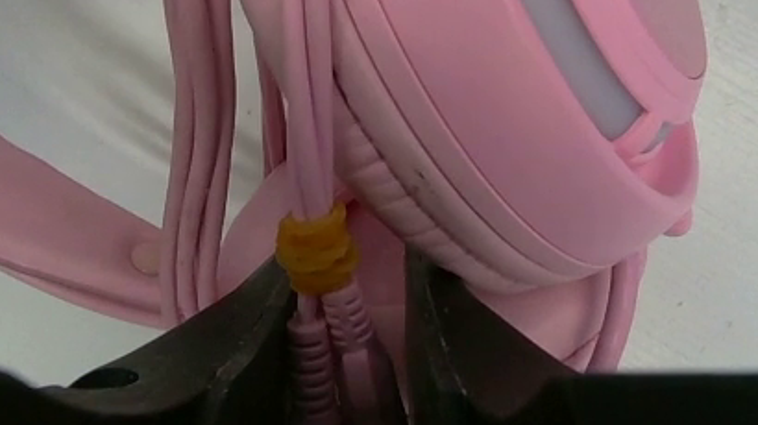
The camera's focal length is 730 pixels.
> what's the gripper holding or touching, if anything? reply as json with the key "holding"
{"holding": "pink cable ends"}
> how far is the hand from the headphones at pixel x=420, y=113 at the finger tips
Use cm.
5.5
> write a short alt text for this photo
a close-up from a gripper camera of headphones with a bundled cable on a pale surface.
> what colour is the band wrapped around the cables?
orangey yellow
